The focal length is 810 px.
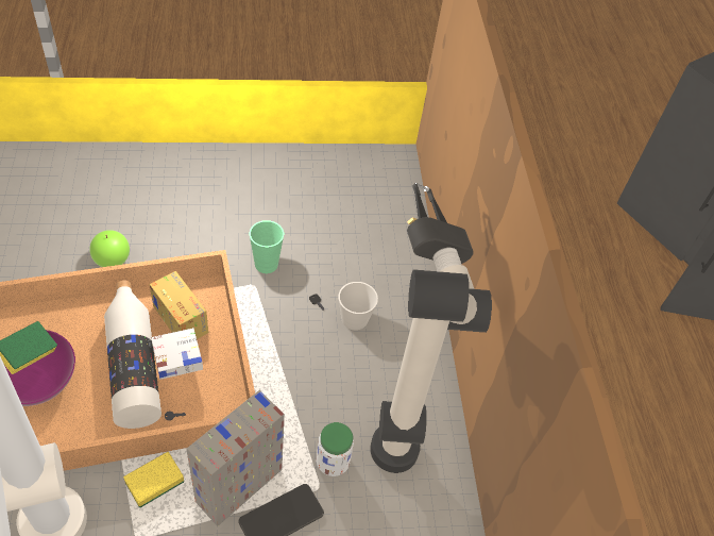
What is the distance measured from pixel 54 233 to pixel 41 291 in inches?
7.67

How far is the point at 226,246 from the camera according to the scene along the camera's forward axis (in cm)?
181.5

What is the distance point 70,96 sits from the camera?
1.861 metres

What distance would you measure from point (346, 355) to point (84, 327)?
0.545 m

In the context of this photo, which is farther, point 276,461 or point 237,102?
point 237,102

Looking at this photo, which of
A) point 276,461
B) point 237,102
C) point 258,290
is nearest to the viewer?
point 276,461

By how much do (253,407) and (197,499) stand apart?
231 mm

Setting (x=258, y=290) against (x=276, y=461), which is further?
(x=258, y=290)

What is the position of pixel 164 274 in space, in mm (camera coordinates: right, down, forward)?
(-411, 15, 1706)

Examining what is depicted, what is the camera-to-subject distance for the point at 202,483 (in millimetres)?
1322

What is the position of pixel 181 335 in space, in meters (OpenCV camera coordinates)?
(-0.342, 0.131, 1.559)

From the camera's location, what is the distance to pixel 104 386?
156.5cm

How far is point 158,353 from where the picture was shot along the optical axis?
1.529 meters

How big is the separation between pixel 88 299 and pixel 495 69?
0.948 metres

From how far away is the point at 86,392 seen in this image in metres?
1.553

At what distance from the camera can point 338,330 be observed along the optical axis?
5.590 feet

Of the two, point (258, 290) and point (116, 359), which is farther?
point (258, 290)

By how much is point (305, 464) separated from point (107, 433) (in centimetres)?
37.8

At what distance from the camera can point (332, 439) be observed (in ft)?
4.704

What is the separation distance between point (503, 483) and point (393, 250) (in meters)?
0.657

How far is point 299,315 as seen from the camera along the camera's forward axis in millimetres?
1718

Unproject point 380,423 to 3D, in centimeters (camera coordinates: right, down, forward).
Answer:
(4.3, 28.0, 145.5)

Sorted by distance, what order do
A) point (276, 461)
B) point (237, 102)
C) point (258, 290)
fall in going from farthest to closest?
point (237, 102)
point (258, 290)
point (276, 461)
